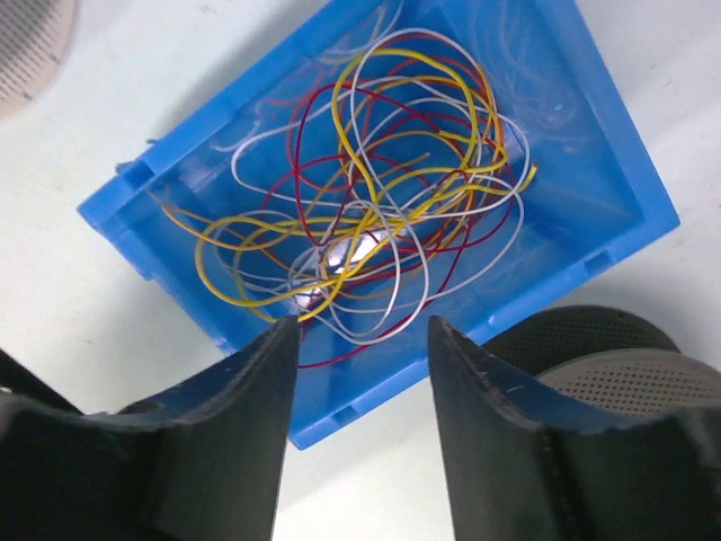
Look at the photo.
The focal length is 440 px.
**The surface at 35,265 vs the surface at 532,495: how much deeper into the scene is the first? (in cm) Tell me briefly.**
With the surface at 532,495 set to zero depth, the surface at 35,265 sits at 24.7 cm.

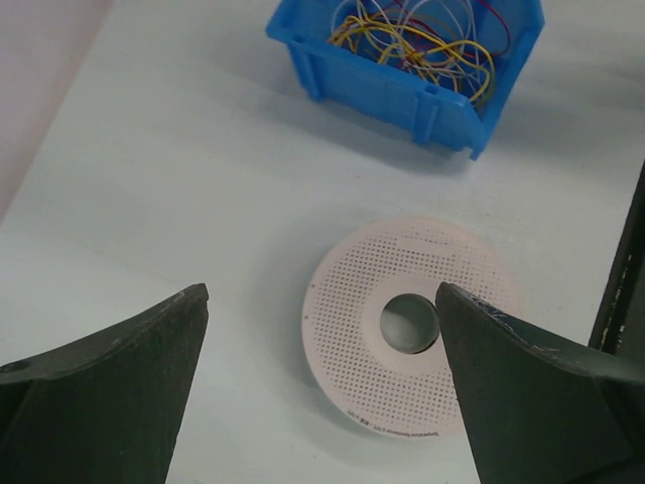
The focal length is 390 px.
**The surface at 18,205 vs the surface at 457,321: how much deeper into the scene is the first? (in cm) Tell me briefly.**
With the surface at 457,321 set to zero depth, the surface at 18,205 sits at 38.4 cm.

